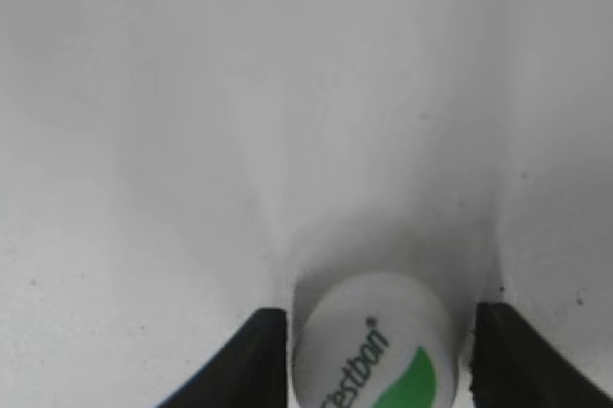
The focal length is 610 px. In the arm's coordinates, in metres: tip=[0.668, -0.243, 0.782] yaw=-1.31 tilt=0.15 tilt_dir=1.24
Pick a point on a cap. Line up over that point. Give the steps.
Cap: at (374, 376)
Spot straight below the gripper: (382, 352)
Error right in the picture ≈ 0.000 m
Error up in the picture ≈ 0.004 m
Picture right, in the arm's axes = (cos(yaw), sin(yaw)) = (cos(-1.31), sin(-1.31)) = (0.258, -0.966)
Picture up, in the arm's axes = (-sin(yaw), cos(yaw)) = (0.966, 0.258)
Move = error right * picture right + error up * picture up = 0.000 * (0.258, -0.966) + 0.004 * (0.966, 0.258) = (0.004, 0.001) m
New position = tip + move = (0.668, -0.243) + (0.004, 0.001) = (0.672, -0.242) m
Distance to move = sqrt(0.004^2 + 0.001^2) = 0.004 m
Lined up to begin with (within 0.02 m)? 0.004 < 0.02, so yes
